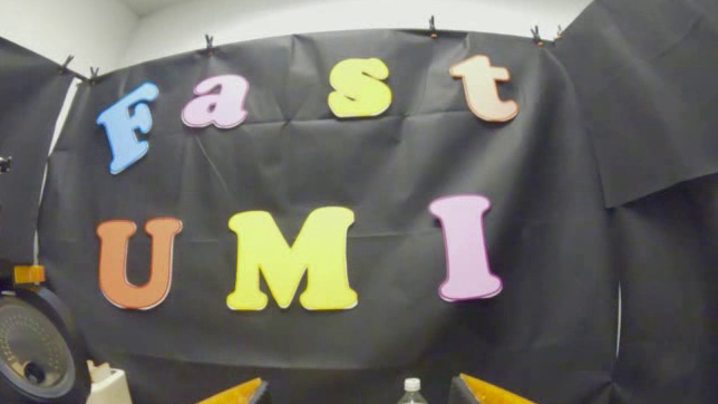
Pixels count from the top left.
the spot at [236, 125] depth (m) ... 1.07
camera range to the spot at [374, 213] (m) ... 1.00
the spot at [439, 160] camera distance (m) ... 1.03
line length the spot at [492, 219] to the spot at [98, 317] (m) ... 1.22
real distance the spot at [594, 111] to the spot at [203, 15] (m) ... 2.19
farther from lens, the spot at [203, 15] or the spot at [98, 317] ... spot at [203, 15]
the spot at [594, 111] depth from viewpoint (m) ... 0.94
